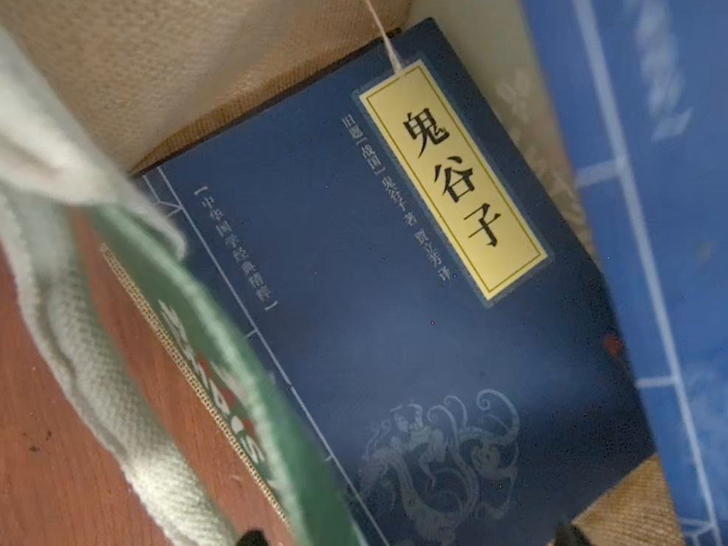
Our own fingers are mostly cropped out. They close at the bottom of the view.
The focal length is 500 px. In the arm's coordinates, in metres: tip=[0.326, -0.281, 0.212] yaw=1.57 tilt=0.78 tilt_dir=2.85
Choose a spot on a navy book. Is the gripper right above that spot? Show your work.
Navy book: pixel (393, 260)
Going straight down, the gripper lands at: (320, 452)
Offset right in the image ≈ 0.016 m
Offset up in the image ≈ 0.076 m
Image right, in the arm's axes = (cos(yaw), sin(yaw)) = (cos(1.57), sin(1.57)) = (0.001, 1.000)
Image up, in the arm's axes = (-sin(yaw), cos(yaw)) = (-1.000, 0.001)
Move = offset right · image right + offset up · image up = 0.016 · (0.001, 1.000) + 0.076 · (-1.000, 0.001) = (-0.076, 0.016) m
Target = tip + move = (0.326, -0.281) + (-0.076, 0.016) = (0.250, -0.265) m
Length of the move = √((-0.076)² + 0.016²) = 0.078 m
Lined up (within 0.02 m)? 0.078 ≥ 0.02, so no
